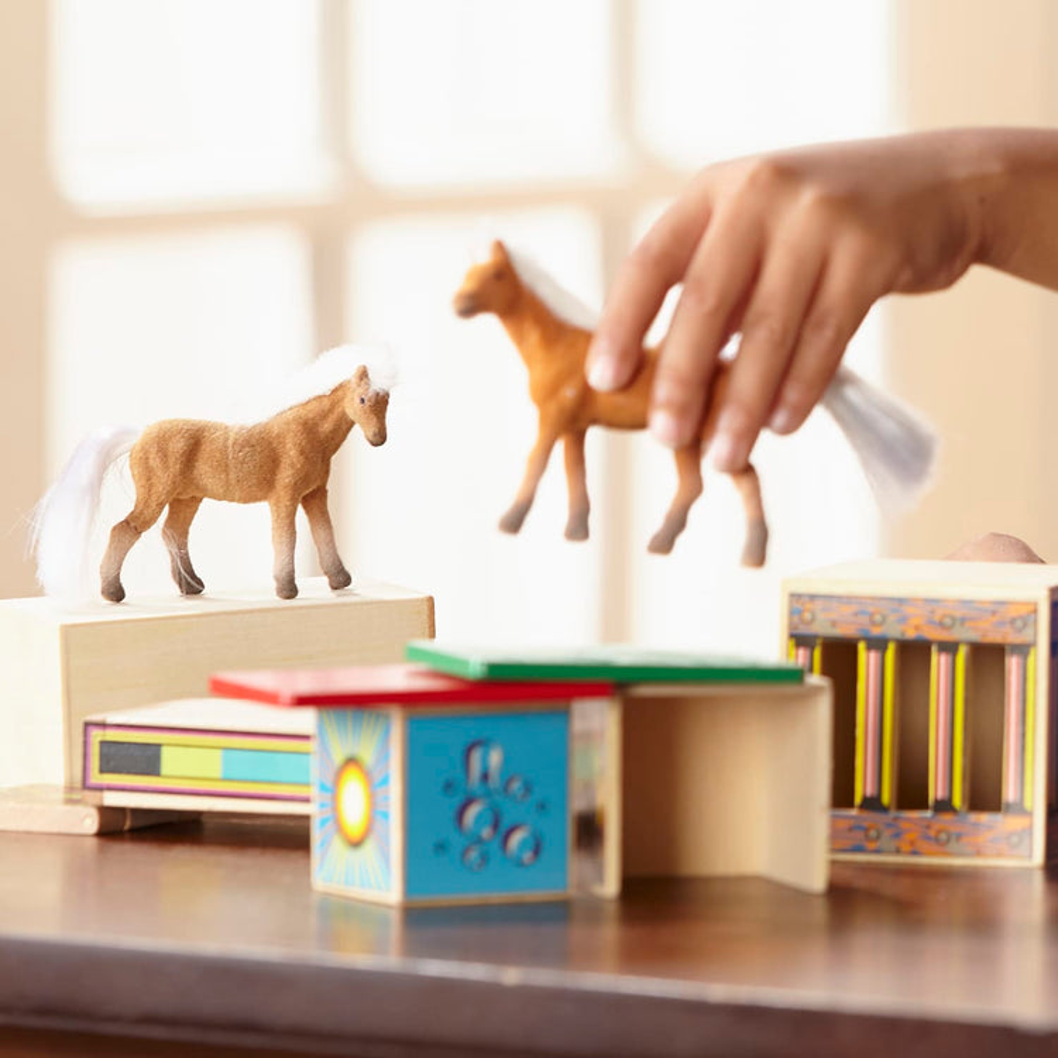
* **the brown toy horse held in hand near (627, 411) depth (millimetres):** 815
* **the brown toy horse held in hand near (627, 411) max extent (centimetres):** 14
